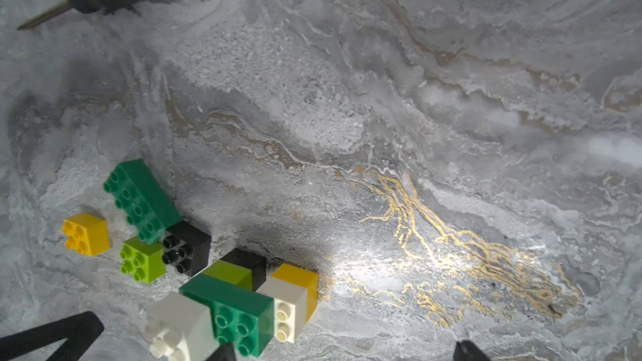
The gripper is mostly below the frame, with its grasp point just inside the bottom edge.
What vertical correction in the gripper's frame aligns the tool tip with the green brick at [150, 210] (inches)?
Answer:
1.0 inches down
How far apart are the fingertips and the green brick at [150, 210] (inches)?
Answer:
8.9 inches
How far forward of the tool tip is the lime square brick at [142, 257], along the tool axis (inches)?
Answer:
5.7 inches
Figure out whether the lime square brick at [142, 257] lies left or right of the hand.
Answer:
left
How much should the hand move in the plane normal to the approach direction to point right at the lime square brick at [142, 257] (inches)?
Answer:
7.6 inches left; 2.8 inches down
